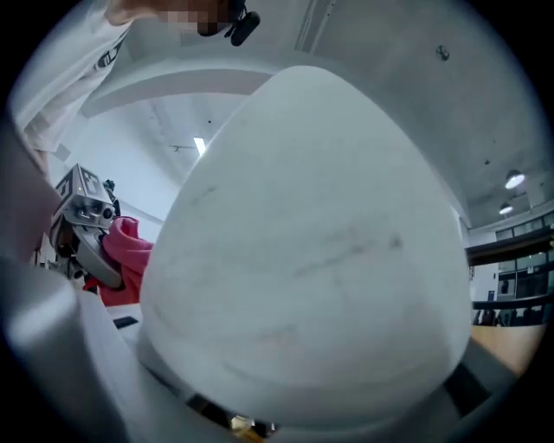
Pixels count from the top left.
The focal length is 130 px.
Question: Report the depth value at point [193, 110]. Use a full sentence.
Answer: The camera sees point [193, 110] at a depth of 191.0 centimetres.

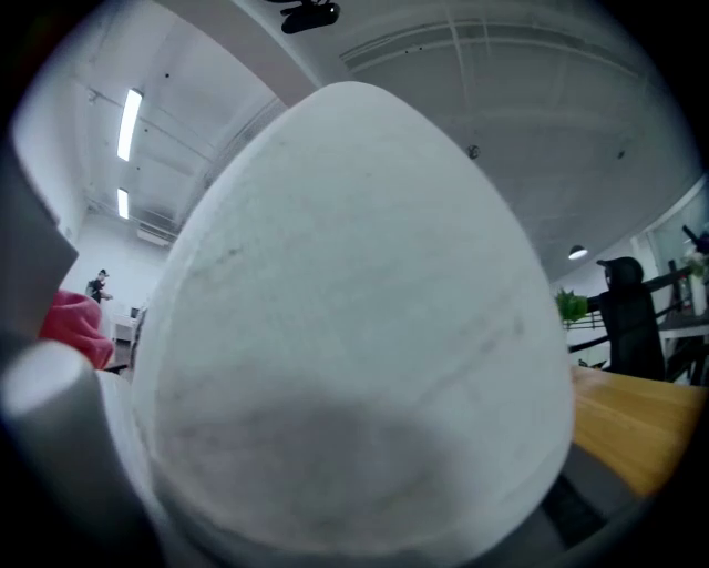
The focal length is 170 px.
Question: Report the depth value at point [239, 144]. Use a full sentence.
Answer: The camera sees point [239, 144] at a depth of 168.5 centimetres.

